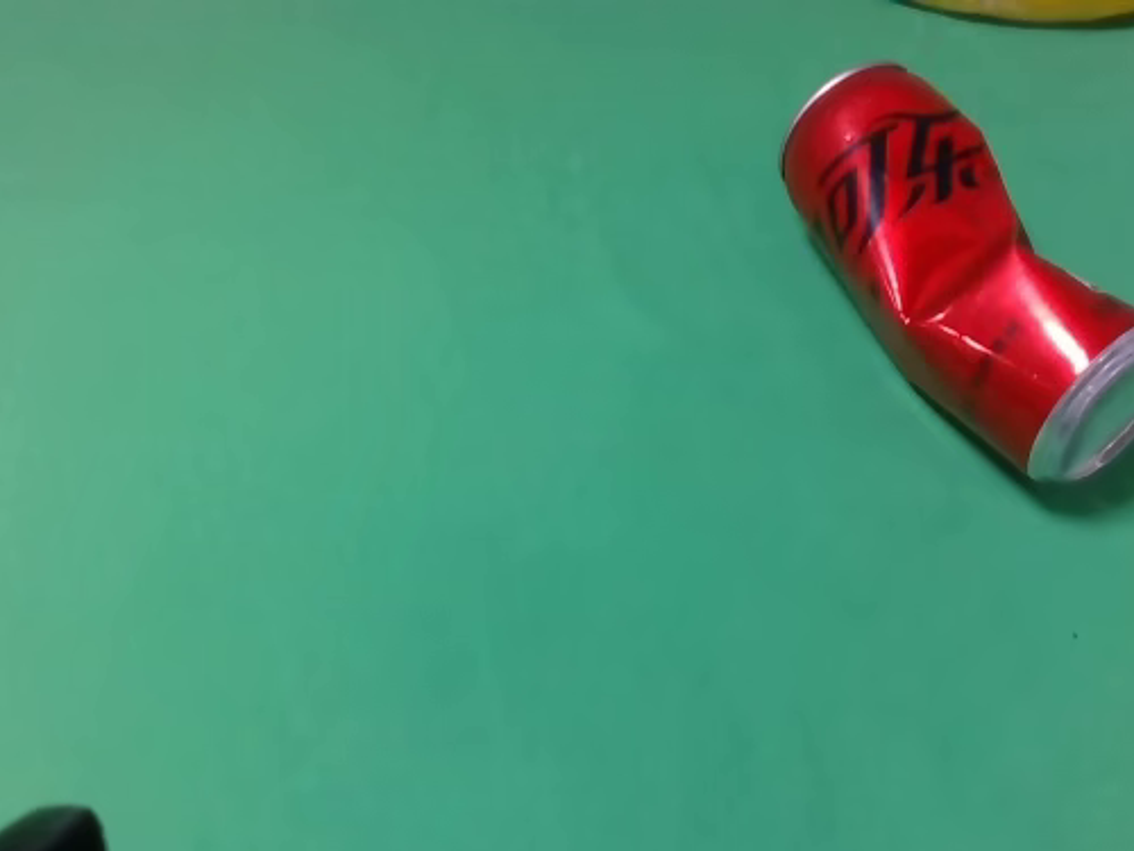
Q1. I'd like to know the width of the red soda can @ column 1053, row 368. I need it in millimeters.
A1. 51 mm.

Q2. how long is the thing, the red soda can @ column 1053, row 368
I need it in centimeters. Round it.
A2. 15 cm.

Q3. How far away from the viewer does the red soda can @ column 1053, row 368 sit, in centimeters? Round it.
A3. 37 cm.

